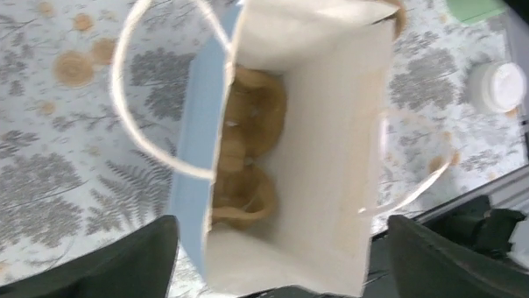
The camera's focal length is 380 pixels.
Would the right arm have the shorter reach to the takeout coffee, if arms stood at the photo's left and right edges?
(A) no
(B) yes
B

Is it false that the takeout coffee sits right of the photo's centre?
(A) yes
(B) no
B

